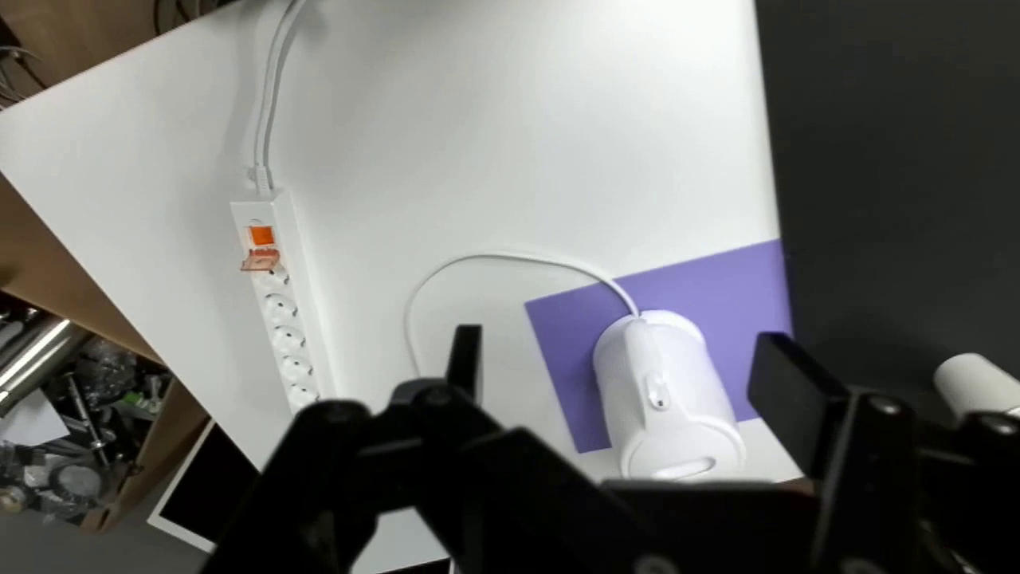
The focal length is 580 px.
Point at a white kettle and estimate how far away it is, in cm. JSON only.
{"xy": [671, 421], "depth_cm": 54.5}
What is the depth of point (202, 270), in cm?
67.1
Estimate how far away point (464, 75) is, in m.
0.567
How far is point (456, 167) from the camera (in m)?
0.615
